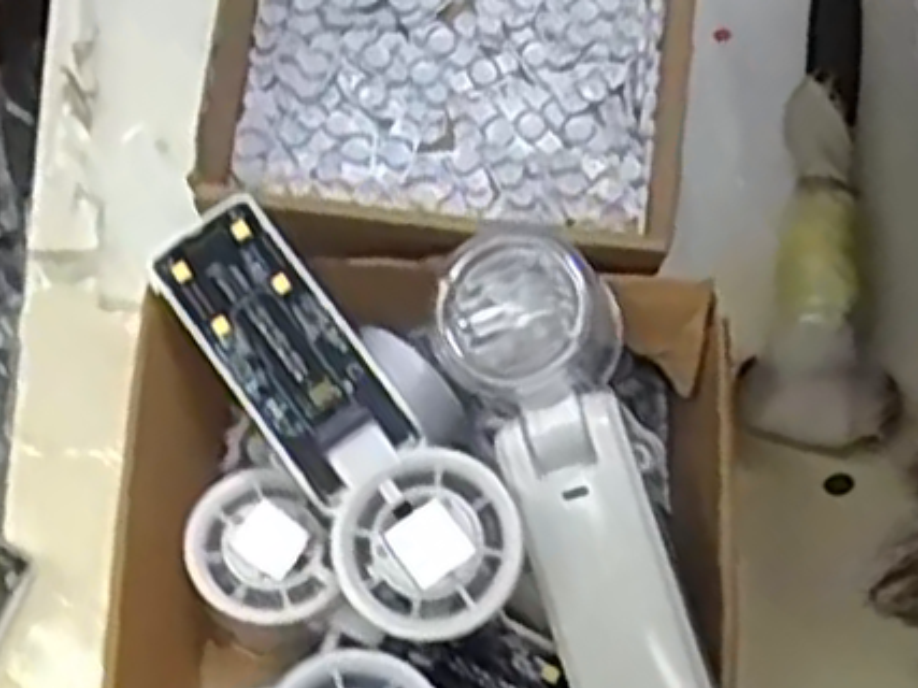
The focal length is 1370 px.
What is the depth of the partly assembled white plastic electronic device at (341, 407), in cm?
44.1
